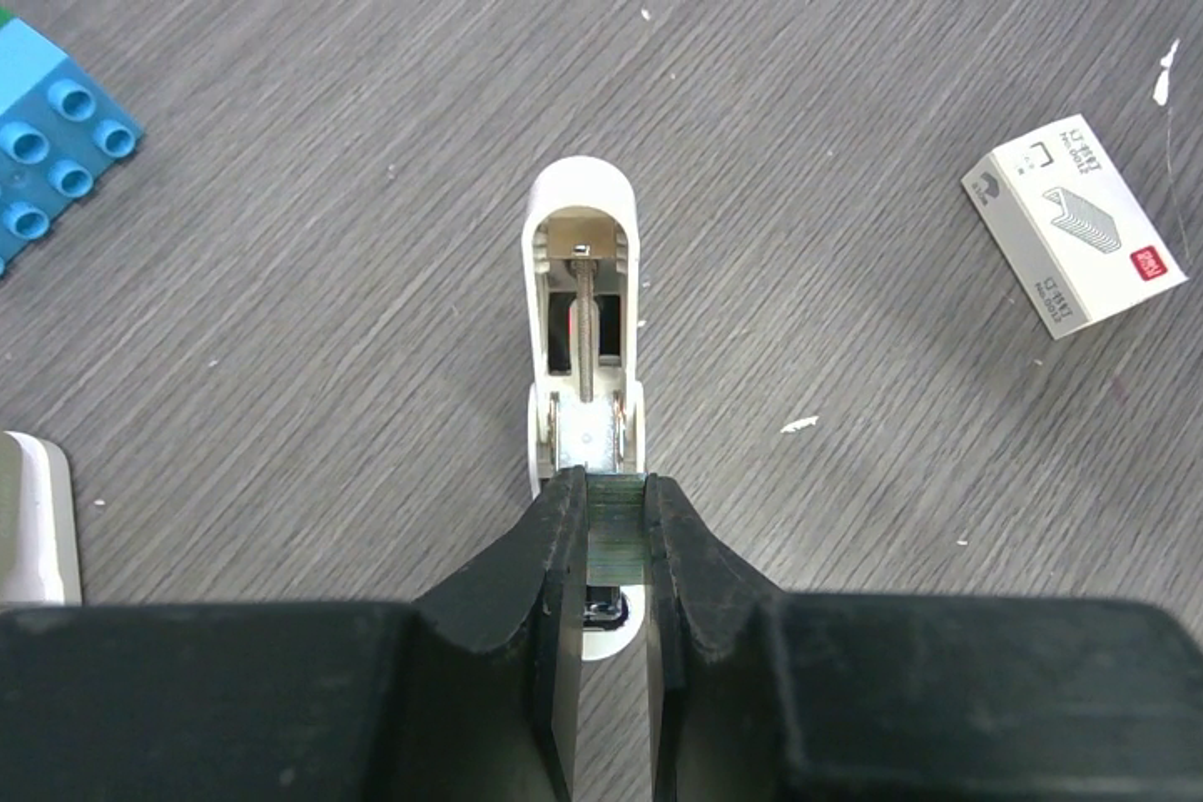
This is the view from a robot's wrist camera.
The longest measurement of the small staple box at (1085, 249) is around 53 mm.
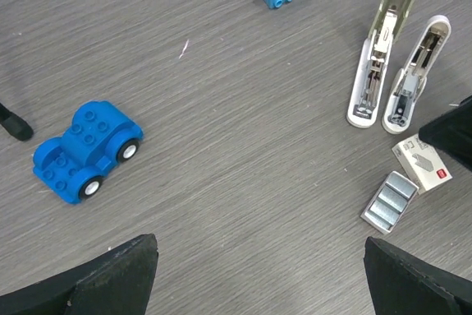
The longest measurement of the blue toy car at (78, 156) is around 94 mm.
